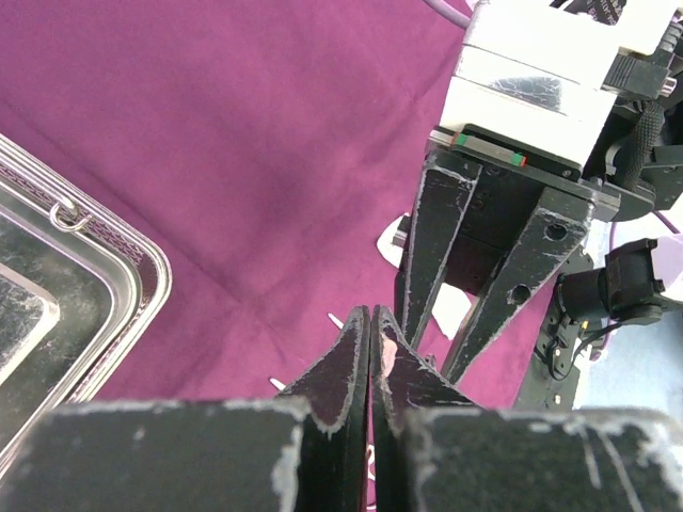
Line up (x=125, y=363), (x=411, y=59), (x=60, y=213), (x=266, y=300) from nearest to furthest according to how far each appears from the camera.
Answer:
(x=60, y=213)
(x=125, y=363)
(x=266, y=300)
(x=411, y=59)

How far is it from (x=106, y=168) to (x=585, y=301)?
1.703ft

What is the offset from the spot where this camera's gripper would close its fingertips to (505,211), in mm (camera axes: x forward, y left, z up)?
(38, -59, 37)

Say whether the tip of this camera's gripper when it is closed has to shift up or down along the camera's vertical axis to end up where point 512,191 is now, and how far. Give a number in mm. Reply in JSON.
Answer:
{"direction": "up", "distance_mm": 45}

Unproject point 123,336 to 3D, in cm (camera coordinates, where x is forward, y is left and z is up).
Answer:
(25.3, 11.5, -4.3)

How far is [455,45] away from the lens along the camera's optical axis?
593mm

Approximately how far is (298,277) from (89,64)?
0.707ft

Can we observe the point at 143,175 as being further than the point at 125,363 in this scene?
Yes

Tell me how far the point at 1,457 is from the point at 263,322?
16.9cm

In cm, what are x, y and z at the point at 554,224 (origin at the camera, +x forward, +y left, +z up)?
(17.3, -8.3, 1.2)

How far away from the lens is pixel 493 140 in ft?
0.576

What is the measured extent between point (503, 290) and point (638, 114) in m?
0.129

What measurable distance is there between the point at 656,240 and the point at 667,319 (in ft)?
1.252

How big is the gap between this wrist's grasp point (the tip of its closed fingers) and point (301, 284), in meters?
0.243

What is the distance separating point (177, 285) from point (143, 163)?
9.2 centimetres

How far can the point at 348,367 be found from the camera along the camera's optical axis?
93 mm

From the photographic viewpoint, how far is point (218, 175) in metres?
0.372

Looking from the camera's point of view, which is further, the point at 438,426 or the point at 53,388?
the point at 53,388

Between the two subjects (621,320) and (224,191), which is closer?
(224,191)

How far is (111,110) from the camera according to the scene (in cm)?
34.0

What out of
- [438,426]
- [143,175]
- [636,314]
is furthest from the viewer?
[636,314]

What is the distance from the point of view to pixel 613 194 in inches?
6.86

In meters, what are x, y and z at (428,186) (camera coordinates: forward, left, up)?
(0.181, -0.035, 0.028)

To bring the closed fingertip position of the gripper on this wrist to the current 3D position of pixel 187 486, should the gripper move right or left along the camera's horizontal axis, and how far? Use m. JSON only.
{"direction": "left", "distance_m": 0.020}

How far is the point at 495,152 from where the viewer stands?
175 mm

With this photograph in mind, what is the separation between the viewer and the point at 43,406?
0.898 ft

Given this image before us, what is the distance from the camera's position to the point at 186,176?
0.358 metres
